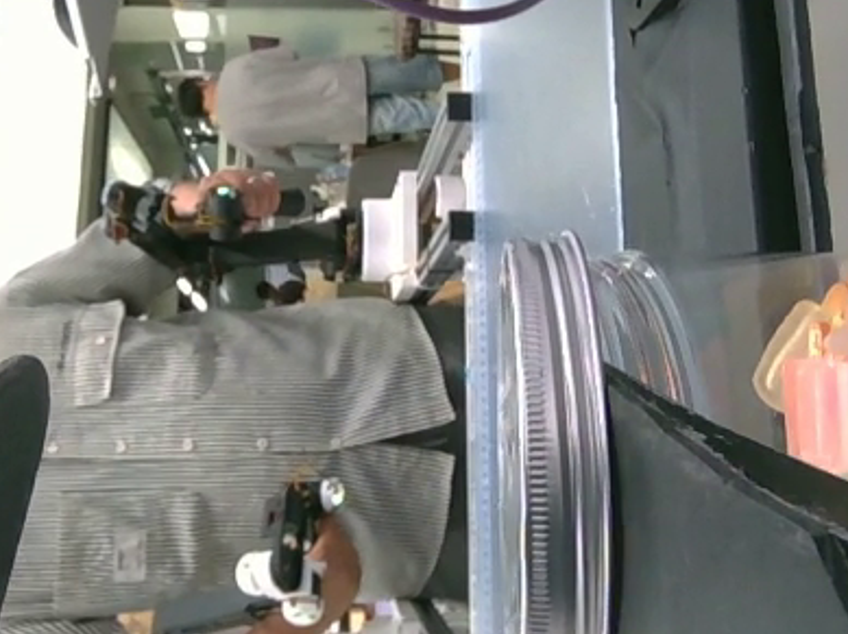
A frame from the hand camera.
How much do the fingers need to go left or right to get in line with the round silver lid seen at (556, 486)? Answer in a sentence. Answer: The left/right gap between the gripper fingers and the round silver lid seen at (556, 486) measures 3.7 centimeters right.
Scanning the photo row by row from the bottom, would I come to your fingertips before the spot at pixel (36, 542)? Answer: No.
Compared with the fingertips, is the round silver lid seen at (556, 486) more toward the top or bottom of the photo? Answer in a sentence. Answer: The round silver lid seen at (556, 486) is closer to the bottom edge than the fingertips.
